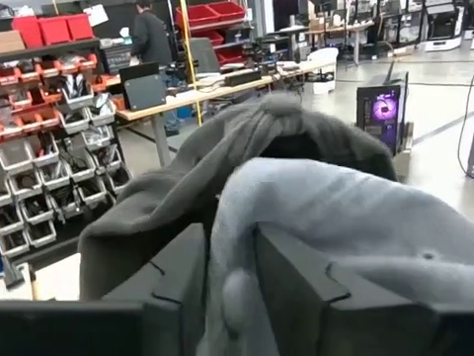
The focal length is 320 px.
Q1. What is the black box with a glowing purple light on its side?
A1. It looks like a desktop computer case.

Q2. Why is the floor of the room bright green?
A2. It isn't green; it's pale grey.

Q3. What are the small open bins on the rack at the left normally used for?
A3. They are used for storing and sorting small parts or supplies.

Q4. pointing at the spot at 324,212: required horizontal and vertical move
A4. Right 2.8 cm, up 1.3 cm.

